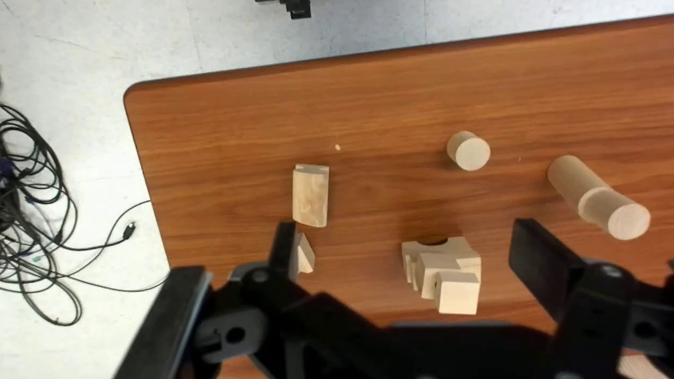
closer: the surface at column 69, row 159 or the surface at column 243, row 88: surface at column 243, row 88
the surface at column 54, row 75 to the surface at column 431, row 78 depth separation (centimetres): 78.8
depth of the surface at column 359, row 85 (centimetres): 35.1
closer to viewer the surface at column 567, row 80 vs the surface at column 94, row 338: surface at column 567, row 80
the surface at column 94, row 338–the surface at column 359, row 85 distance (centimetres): 155.5
